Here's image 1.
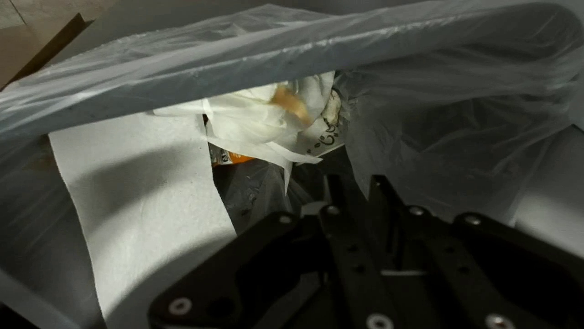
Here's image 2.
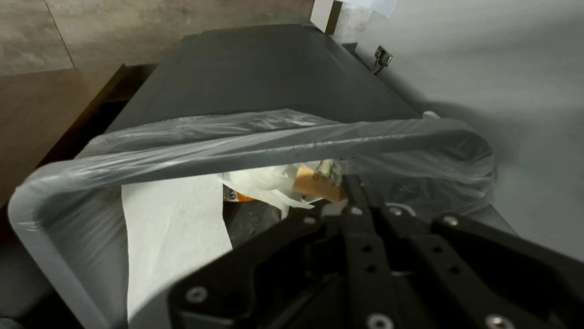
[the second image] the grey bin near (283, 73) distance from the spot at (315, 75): 0.042 metres.
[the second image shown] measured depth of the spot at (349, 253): 0.094 metres.
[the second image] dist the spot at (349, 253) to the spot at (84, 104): 0.514 metres.
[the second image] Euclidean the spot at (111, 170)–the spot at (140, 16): 0.551 metres.
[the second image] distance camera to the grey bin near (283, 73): 0.431 metres.
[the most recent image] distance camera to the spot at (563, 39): 0.268 metres.
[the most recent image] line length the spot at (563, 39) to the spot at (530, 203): 0.133 metres.
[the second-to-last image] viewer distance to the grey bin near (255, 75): 0.163 metres.
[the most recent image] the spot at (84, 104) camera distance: 0.482 metres.
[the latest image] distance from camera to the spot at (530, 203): 0.267 metres.
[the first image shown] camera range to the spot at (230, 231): 0.409 metres.
